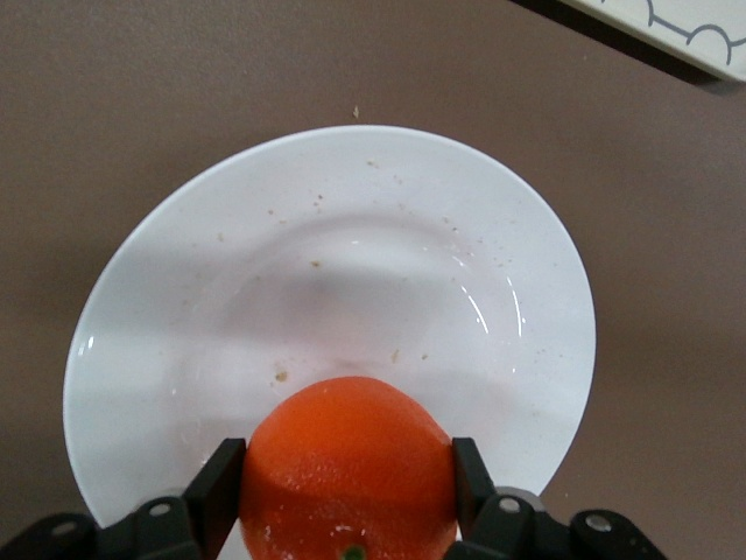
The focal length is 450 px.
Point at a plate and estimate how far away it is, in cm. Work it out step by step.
Position in the image: (351, 258)
Endpoints: (74, 336), (591, 299)
Span in the image = √((591 - 74)² + (336 - 299)²) = 518 px
True span ≈ 20.7 cm
Distance = focal length · true span / span in the image = 450 · 20.7 / 518 = 18.0 cm
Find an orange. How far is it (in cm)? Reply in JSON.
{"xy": [351, 461], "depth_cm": 13.1}
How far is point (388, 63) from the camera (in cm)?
18.9
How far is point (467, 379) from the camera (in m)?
0.230
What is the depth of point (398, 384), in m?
0.223
